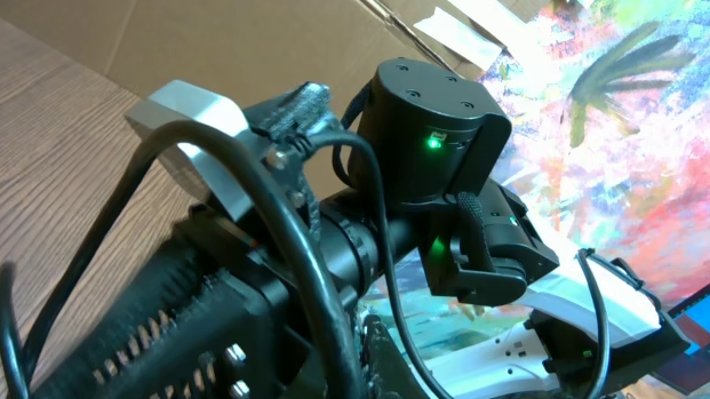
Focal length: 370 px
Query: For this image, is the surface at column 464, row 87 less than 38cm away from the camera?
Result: Yes.
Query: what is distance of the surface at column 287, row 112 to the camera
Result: 12.7cm.
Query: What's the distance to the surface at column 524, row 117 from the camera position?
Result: About 84.0cm.
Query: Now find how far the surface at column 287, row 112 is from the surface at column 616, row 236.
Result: Around 125.3cm.
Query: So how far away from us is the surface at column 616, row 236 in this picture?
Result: It's 108.2cm away.
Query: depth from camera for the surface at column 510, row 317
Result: The depth is 129.9cm.
